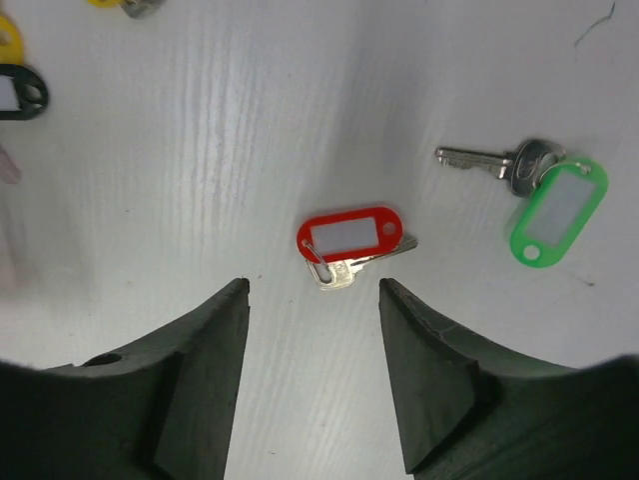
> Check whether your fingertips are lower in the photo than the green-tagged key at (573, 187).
yes
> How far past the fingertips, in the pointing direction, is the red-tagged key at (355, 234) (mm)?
35
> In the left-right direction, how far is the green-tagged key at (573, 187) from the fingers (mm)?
right by 105
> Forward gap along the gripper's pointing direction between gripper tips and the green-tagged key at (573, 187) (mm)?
34
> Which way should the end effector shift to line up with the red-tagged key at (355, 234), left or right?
right
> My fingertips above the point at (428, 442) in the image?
yes
